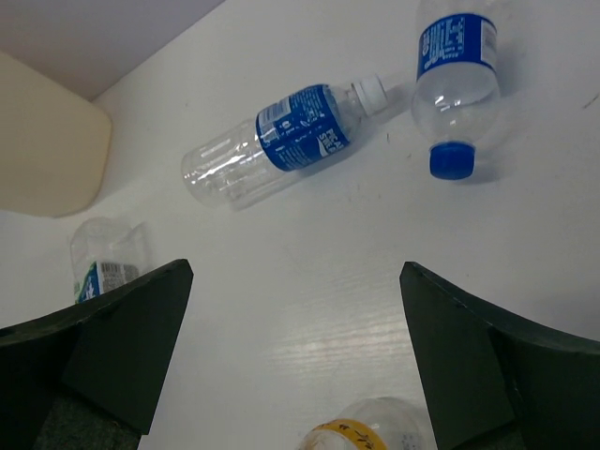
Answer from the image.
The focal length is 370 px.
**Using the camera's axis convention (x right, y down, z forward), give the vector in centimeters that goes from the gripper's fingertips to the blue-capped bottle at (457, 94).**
(11.1, -11.0, 11.0)

